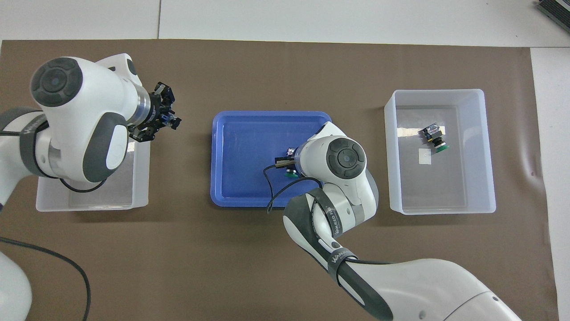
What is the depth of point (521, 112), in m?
0.90
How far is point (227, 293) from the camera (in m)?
0.83
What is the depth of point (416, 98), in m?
0.89
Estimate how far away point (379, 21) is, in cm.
94.6
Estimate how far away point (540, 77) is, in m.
0.92
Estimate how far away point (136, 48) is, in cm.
92.6
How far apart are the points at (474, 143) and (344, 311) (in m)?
0.59
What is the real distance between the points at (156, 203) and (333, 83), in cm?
61.9
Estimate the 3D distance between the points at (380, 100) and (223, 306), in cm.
73.3
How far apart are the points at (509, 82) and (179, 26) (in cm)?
101.7
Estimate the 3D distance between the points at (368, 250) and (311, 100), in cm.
46.1
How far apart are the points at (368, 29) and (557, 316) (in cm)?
95.9
